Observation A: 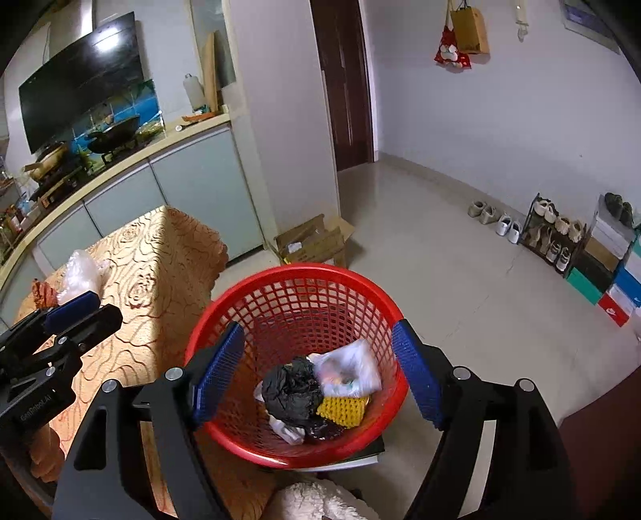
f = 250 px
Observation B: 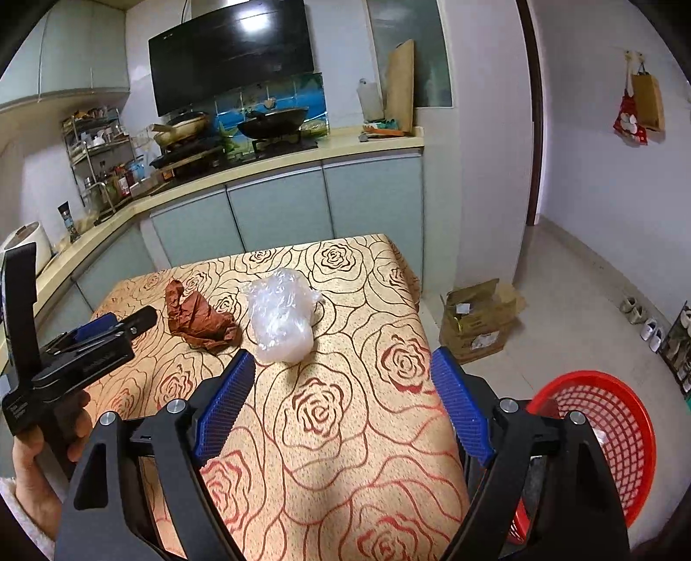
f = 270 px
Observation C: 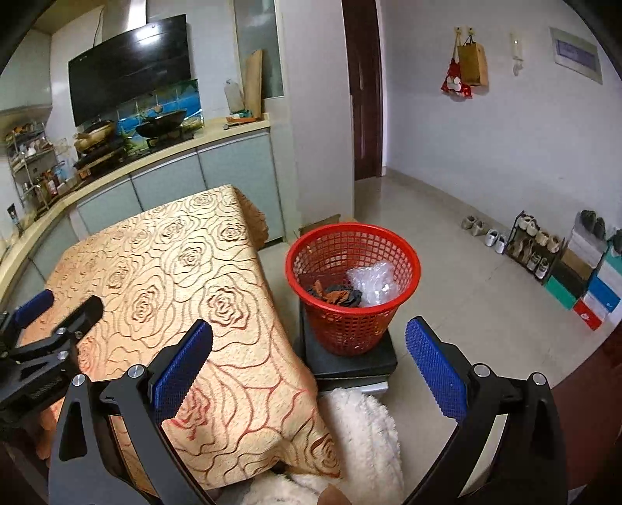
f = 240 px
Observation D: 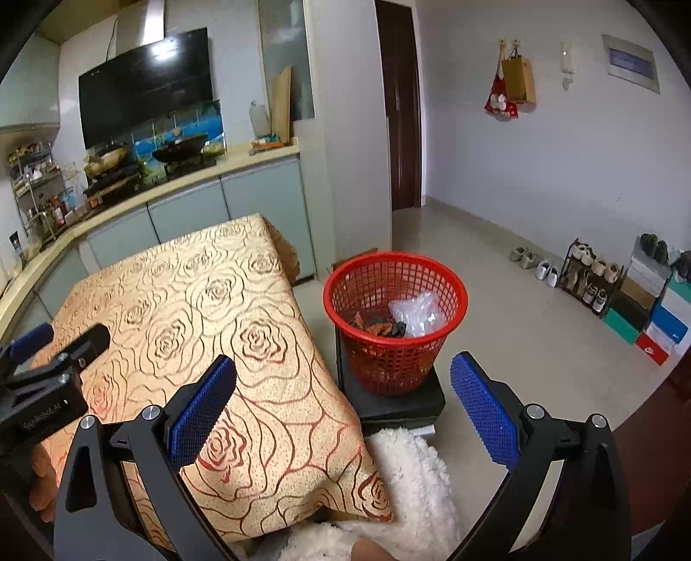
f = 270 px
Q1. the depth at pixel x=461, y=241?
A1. About 182.1 cm

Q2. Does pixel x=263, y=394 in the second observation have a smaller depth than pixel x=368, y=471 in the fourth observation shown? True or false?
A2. False

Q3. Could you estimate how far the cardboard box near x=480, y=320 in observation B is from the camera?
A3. About 85.6 cm

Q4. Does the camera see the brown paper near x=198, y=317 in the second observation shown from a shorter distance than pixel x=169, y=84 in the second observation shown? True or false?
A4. True

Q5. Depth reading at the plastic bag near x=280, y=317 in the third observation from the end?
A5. About 25.0 cm

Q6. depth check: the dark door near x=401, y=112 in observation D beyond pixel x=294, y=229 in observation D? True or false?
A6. True

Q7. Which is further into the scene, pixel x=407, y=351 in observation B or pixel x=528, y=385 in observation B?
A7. Pixel x=528, y=385 in observation B

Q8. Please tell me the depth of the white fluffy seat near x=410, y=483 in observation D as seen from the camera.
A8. About 24.6 cm

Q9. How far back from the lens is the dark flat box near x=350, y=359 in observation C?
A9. About 41.3 cm

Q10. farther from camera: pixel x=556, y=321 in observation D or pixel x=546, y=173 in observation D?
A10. Pixel x=546, y=173 in observation D

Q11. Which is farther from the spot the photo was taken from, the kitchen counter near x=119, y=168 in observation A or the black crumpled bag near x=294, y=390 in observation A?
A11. The kitchen counter

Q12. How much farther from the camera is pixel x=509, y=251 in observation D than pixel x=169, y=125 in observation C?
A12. 66.4 cm

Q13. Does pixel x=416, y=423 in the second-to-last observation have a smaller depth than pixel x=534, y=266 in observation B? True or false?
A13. True

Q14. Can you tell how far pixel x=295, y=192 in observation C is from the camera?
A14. About 112.4 cm

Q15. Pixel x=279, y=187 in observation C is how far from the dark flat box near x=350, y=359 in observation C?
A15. About 108.8 cm

